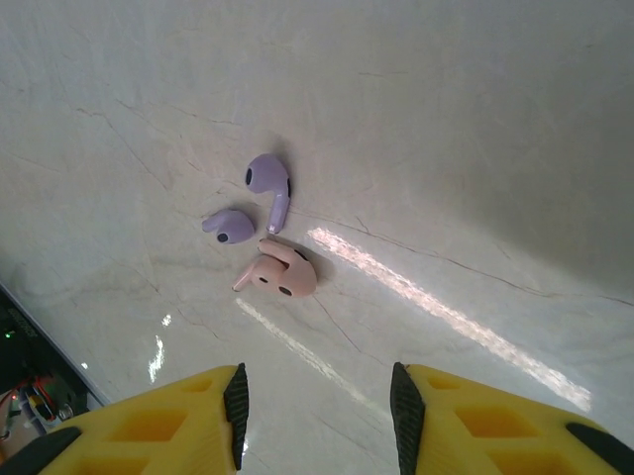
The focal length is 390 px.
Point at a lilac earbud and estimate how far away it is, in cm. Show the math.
Location: (269, 180)
Edge pixels: (256, 158), (286, 217)
Apparent size = √((286 - 256)² + (217 - 158)²) = 66 px
Physical size ≈ 2.7 cm
Depth = focal length × physical size / apparent size = 390 × 2.7 / 66 = 16.0 cm
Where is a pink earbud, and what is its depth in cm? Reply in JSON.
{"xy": [282, 276], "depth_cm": 15.6}
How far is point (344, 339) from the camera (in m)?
0.162
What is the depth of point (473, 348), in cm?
13.2
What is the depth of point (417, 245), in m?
0.133
